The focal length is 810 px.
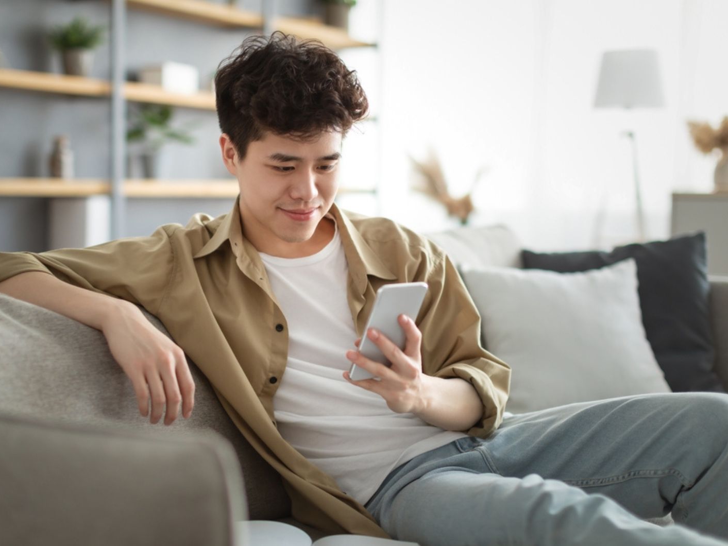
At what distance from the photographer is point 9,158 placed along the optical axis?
3.69 meters

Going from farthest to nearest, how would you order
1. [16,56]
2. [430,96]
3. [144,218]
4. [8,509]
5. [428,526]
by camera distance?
[430,96] → [144,218] → [16,56] → [428,526] → [8,509]

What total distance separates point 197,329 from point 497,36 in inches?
180

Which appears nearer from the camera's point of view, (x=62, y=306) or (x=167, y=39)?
(x=62, y=306)

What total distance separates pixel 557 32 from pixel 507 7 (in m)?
0.40

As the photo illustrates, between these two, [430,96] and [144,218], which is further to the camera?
[430,96]

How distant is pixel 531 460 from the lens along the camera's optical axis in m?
1.43

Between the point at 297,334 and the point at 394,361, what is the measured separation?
0.31 meters

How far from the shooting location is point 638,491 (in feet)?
4.48

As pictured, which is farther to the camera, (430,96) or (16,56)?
(430,96)

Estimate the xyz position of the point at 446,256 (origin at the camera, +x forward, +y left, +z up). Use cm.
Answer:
(165, -17, 3)

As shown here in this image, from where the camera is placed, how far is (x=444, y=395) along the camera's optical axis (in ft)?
4.51

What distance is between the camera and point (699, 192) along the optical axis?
3595mm

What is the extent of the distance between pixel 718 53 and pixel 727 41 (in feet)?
0.26

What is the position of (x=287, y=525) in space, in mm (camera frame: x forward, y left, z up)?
(1318, 126, -413)

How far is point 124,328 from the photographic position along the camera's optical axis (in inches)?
49.1

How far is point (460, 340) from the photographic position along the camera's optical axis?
5.04 ft

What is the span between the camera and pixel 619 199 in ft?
16.8

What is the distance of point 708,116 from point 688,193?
1.40 metres

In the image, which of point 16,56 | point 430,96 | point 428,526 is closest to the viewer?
point 428,526

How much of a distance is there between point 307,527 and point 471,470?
0.31 meters

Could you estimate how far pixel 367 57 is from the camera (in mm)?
5751

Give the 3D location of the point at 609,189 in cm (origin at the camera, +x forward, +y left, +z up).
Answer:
(514, -156, 53)
